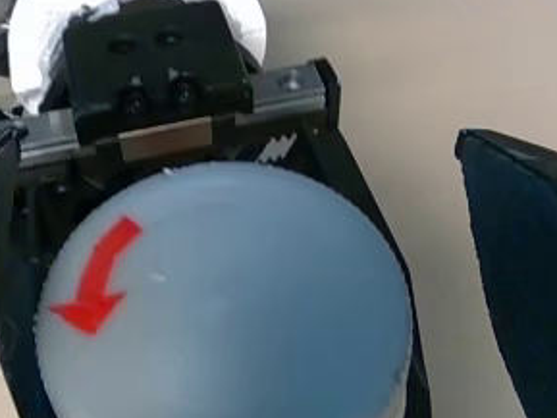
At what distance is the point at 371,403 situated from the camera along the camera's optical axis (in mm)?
104

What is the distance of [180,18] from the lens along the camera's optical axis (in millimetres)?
176

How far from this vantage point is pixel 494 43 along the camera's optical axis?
1.395 feet

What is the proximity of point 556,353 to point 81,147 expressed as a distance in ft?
0.345

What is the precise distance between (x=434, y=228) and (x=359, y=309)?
244mm

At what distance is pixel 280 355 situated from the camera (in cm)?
10.6

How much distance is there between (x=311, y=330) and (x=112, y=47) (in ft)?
0.304

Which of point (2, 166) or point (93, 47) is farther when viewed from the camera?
point (93, 47)

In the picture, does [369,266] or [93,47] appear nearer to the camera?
[369,266]

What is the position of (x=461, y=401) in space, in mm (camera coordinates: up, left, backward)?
(-68, -65, -298)

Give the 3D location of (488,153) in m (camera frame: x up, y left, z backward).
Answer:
(0.009, -0.032, -0.121)

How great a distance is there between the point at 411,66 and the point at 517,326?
0.321 meters

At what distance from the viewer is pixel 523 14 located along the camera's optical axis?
1.441ft

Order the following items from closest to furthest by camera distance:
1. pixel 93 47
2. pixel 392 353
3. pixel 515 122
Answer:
pixel 392 353, pixel 93 47, pixel 515 122

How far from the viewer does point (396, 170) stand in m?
0.368

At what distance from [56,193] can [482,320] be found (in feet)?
0.659

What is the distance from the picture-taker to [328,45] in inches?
16.90

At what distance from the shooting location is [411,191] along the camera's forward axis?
1.181ft

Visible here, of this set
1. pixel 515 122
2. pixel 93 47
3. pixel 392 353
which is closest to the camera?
pixel 392 353

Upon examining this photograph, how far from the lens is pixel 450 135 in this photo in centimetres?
38.2

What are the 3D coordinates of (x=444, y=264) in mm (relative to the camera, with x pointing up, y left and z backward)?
(-22, -67, -334)

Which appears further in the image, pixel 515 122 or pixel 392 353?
pixel 515 122
